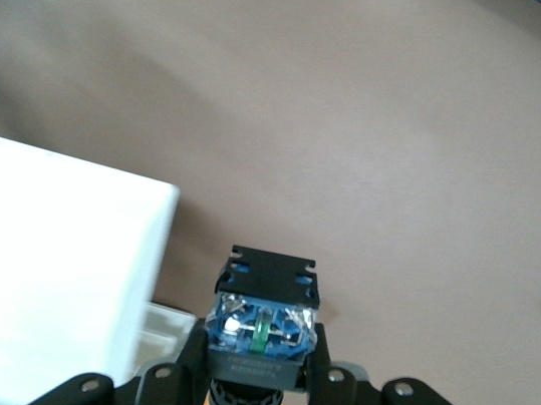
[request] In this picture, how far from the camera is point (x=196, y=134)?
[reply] 48.4 cm
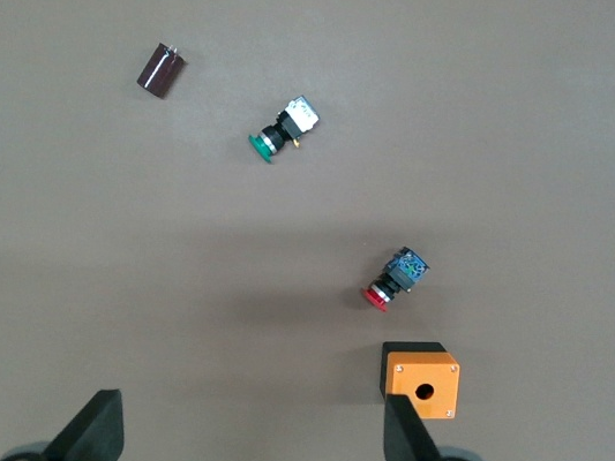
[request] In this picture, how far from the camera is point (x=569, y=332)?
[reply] 58.9 cm
